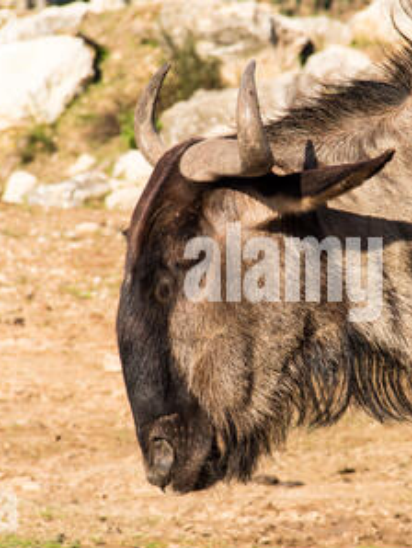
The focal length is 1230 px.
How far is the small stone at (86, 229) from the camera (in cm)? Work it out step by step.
Endpoints: (74, 230), (101, 226)
Actual size ≈ 30.2 cm
Apparent size = √((101 − 74)² + (230 − 226)²) = 27 px
Distance = focal length × actual size / apparent size = 1230 × 30.2 / 27 = 1375.8 cm
